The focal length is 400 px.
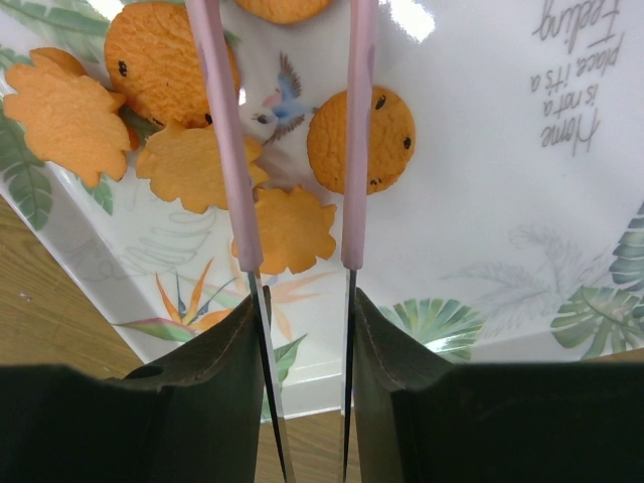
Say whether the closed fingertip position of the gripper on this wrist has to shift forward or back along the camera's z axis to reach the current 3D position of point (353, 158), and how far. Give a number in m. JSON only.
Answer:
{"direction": "back", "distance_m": 0.034}

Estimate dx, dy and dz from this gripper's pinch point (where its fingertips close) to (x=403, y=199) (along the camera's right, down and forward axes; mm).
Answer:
(40, -38, 20)

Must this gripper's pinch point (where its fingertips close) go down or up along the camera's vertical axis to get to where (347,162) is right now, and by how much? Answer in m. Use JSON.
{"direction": "up", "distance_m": 0.044}

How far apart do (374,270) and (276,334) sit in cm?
6.8

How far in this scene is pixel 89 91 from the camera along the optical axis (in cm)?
12.3

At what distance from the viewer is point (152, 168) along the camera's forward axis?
137mm

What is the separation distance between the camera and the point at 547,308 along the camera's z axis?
217 millimetres

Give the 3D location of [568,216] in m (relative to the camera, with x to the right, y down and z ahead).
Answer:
(0.112, -0.012, 0.180)

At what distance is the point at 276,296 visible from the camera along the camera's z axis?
0.658 ft

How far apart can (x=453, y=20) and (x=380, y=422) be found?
0.13 metres

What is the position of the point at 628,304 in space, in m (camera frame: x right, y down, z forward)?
(0.171, 0.034, 0.220)

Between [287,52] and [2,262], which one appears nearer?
[287,52]

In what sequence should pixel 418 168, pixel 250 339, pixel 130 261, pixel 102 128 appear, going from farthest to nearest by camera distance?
1. pixel 130 261
2. pixel 418 168
3. pixel 102 128
4. pixel 250 339

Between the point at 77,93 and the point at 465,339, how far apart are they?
8.60 inches

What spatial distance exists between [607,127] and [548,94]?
0.103ft

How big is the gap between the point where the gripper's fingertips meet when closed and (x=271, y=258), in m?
0.03

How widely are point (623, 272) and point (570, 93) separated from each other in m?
0.11

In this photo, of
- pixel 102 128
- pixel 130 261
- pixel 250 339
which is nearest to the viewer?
pixel 250 339

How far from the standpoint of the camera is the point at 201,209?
6.18 inches

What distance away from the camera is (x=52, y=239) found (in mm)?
158

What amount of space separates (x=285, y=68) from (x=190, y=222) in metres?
0.08

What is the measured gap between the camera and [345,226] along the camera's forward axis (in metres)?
0.12

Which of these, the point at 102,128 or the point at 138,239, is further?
the point at 138,239

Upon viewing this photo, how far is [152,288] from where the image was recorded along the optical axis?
0.19m

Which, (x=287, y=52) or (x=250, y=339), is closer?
(x=250, y=339)

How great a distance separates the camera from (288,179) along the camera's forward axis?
161 mm

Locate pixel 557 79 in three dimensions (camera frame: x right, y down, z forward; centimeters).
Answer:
(8.5, -6.0, 14.3)
